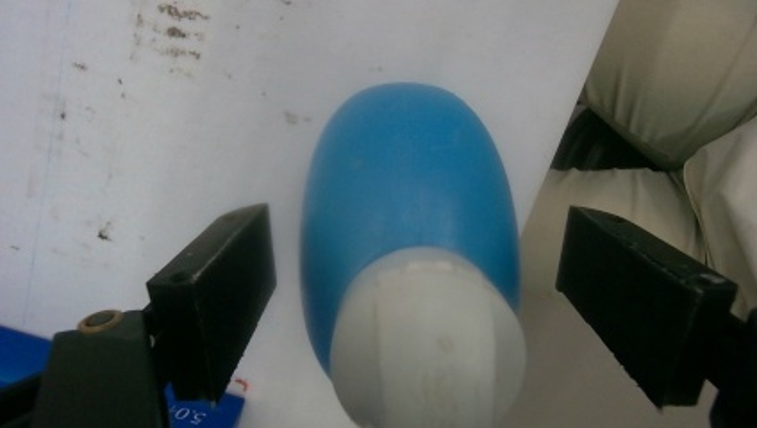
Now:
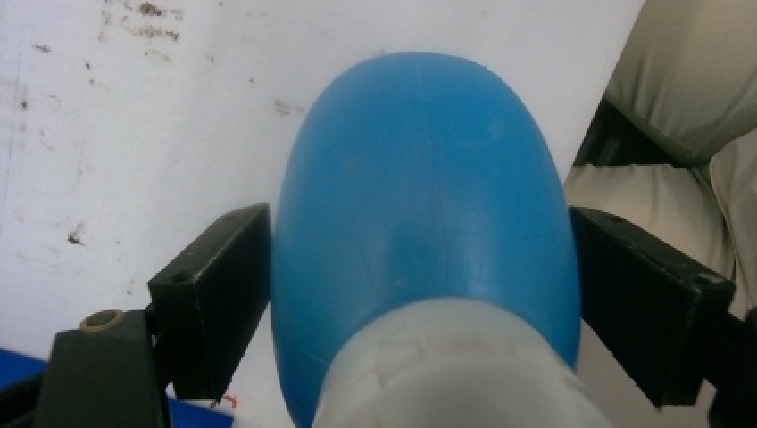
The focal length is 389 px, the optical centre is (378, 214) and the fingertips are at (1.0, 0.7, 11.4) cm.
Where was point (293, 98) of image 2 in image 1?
[301, 110]
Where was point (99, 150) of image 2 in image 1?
[127, 156]
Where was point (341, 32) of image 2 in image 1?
[344, 53]
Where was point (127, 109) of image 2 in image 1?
[153, 120]
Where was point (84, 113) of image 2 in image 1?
[116, 123]
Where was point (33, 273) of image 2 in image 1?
[65, 267]
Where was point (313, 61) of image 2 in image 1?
[318, 77]
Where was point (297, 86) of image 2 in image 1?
[304, 99]
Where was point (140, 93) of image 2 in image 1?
[165, 105]
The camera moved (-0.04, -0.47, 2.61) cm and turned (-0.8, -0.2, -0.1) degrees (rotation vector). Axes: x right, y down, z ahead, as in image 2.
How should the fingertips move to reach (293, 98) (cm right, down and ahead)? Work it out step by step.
Match in image 1: (301, 110)
Lens distortion: small
Corrected for the turn = (301, 110) rotated by (0.8, 0.2, 0.1) degrees = (302, 104)
Shift in x = 302 − 293 = 9 px, too small to triangulate
Depth by eye ≈ 20.6 cm
Right of the camera = (x − centre x) × depth ÷ focal length = (293 − 378) × 20.6 ÷ 389 = -4.5 cm
Down from the camera = (y − centre y) × depth ÷ focal length = (98 − 214) × 20.6 ÷ 389 = -6.1 cm
Offset = (right, down, depth) − fingertips = (-4.5, -6.1, 20.6) − (1.0, 0.7, 11.4) = (-5.5, -6.8, 9.2) cm
Is that point where the fingertips would close? no
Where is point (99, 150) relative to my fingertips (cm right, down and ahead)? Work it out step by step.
Match in image 1: (127, 156)
Lens distortion: small
Corrected for the turn = (127, 156) rotated by (0.8, 0.2, 0.1) degrees = (128, 150)
Shift in x = 128 − 99 = 29 px
Pixels from centre = 128 − 378 = -250 px
Depth = (focal length × move right − pixels from centre × move ahead) ÷ shift = (389 × (-0.04) − (-250) × 2.61) ÷ 29 = (-15.56 − (-652.5)) ÷ 29 = 636.94 ÷ 29 = 22.0 cm
Right of the camera ≈ -16.0 cm
Down from the camera ≈ -3.6 cm
Offset = (right, down, depth) − fingertips = (-16.0, -3.6, 22.0) − (1.0, 0.7, 11.4) = (-17.0, -4.3, 10.6) cm
Is that point where the fingertips would close? no
